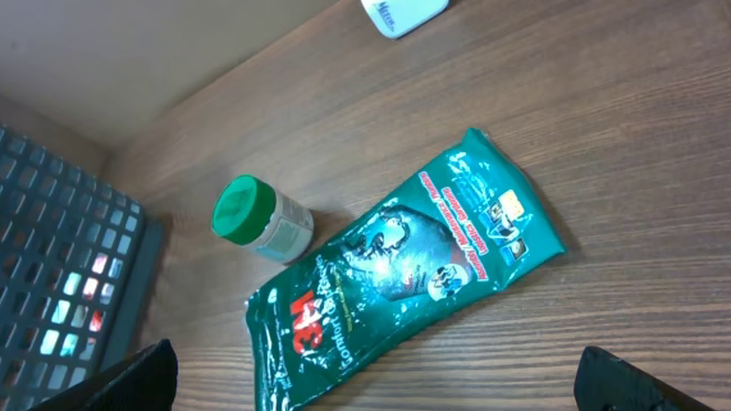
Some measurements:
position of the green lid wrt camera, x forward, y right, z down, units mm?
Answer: (380, -120, -7)
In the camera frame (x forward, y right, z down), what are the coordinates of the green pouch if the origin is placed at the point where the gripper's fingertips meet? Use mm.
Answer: (226, 61, -19)
